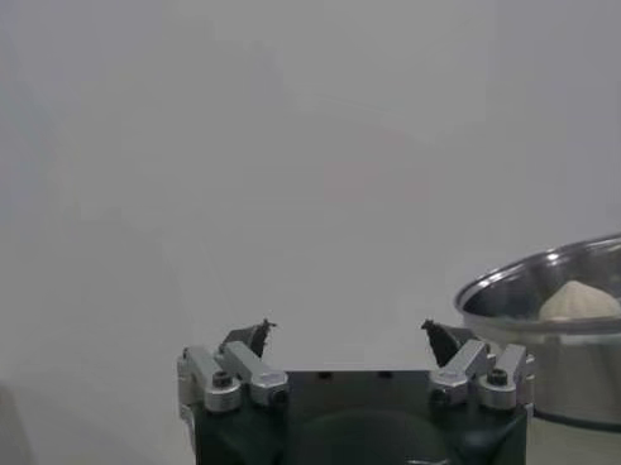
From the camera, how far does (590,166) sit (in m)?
0.69

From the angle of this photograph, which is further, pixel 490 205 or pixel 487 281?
pixel 490 205

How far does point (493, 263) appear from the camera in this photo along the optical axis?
681 millimetres

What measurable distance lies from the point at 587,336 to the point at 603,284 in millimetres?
245

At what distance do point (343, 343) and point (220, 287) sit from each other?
0.725ft

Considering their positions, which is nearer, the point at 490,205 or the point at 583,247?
the point at 583,247

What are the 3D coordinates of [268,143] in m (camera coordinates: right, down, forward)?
(-0.066, -0.142, 0.669)

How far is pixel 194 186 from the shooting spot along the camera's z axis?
67.5cm

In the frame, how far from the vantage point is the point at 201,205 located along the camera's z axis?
0.68 meters

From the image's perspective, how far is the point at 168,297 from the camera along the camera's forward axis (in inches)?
27.01

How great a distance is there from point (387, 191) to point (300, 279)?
0.20 meters

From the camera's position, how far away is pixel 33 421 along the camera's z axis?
0.70 metres

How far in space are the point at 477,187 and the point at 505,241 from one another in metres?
0.10

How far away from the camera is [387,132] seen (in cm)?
66.8

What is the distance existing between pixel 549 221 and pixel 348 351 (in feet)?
1.32

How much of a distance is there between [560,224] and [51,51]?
2.868 ft

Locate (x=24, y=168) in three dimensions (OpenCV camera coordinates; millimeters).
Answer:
(-458, -102, 679)

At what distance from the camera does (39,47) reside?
665mm

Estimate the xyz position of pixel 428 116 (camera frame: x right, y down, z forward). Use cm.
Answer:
(19.1, -18.7, 66.8)

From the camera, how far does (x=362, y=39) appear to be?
65.7cm
